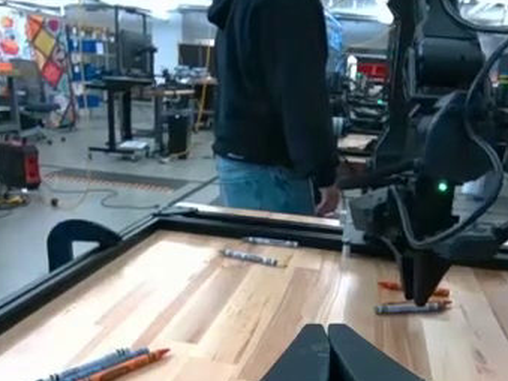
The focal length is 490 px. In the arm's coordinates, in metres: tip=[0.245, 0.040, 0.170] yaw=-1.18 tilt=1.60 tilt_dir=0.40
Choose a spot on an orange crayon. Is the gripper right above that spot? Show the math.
Orange crayon: at (110, 374)
Where the gripper would land: below the image
Error right in the image ≈ -0.151 m
Error up in the image ≈ 0.262 m
Image right, in the arm's axes = (cos(yaw), sin(yaw)) = (cos(-1.18), sin(-1.18)) = (0.381, -0.925)
Image up, in the arm's axes = (-sin(yaw), cos(yaw)) = (0.925, 0.381)
Move = error right × image right + error up × image up = -0.151 × (0.381, -0.925) + 0.262 × (0.925, 0.381) = (0.185, 0.239) m
Goal = tip + move = (0.245, 0.040) + (0.185, 0.239) = (0.430, 0.279) m
Distance to move = √(0.185² + 0.239²) = 0.302 m
Lined up (within 0.02 m)? 0.302 ≥ 0.02, so no
